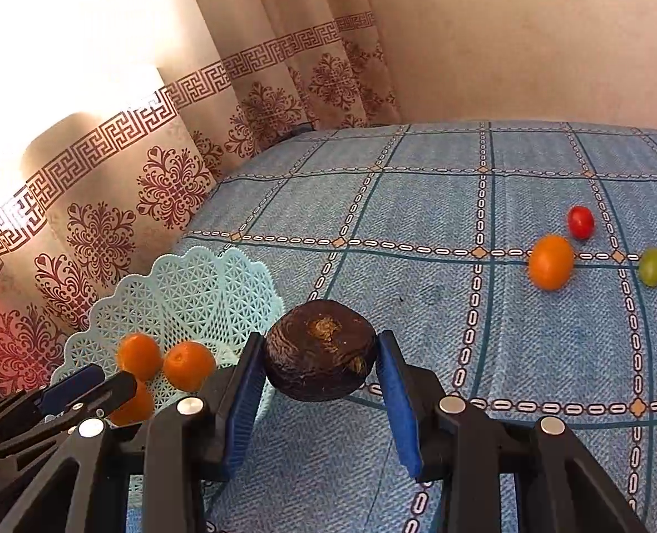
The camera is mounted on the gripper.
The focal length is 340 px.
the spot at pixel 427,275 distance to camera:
10 inches
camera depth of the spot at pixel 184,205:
18 inches
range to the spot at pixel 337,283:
11 inches
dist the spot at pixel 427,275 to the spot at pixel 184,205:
14 inches
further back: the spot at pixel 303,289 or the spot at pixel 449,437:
The spot at pixel 303,289
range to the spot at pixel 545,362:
7 inches
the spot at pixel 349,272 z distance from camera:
11 inches
